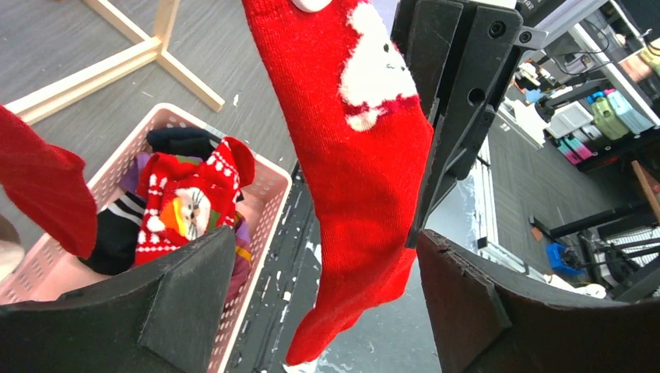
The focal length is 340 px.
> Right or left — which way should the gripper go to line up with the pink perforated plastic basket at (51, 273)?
Left.
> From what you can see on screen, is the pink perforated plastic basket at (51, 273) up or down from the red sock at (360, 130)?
Down.
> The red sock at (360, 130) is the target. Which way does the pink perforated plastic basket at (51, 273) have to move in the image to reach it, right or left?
Right.
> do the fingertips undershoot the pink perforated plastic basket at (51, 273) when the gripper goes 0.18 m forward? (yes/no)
No.
